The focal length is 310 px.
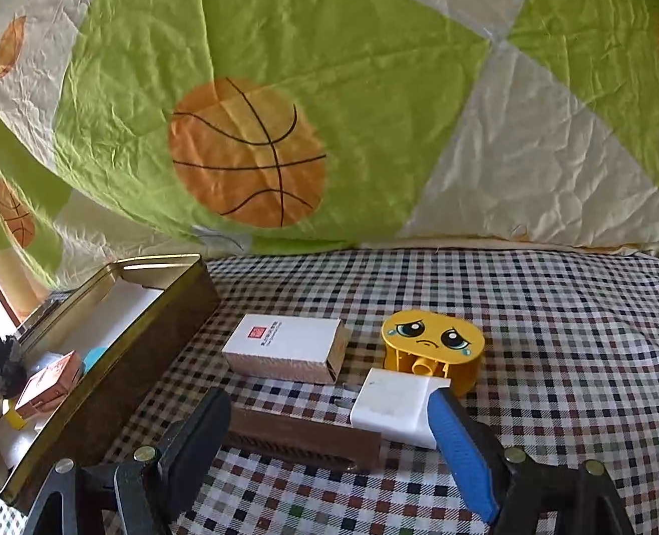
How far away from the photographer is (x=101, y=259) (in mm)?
390

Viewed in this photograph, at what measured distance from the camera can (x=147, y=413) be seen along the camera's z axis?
182 mm

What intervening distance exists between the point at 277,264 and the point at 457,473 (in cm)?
29.6

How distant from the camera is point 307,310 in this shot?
0.849 feet

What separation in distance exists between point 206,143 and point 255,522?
30.2cm

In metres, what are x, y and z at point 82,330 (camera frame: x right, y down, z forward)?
(-0.308, 0.066, 0.286)

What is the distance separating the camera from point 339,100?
231 millimetres

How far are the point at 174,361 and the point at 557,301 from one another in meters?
0.329

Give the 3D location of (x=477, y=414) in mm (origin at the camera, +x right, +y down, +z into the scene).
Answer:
(84, 80, 143)

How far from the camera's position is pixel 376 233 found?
0.976 ft

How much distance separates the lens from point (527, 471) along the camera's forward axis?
54 millimetres

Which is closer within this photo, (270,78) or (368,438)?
(368,438)

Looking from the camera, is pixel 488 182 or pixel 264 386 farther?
pixel 488 182

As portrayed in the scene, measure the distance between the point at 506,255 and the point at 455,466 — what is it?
25.8 cm

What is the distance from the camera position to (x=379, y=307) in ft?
0.803

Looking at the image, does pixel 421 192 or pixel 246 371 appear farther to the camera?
pixel 421 192

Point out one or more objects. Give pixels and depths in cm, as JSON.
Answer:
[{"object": "brown comb", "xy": [299, 437], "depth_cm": 13.2}, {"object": "yellow crying-face block", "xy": [433, 347], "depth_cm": 15.9}, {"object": "white box", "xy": [286, 345], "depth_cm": 18.9}, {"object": "checked cloth", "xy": [574, 339], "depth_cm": 17.0}]

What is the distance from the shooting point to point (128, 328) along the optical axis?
0.191 m
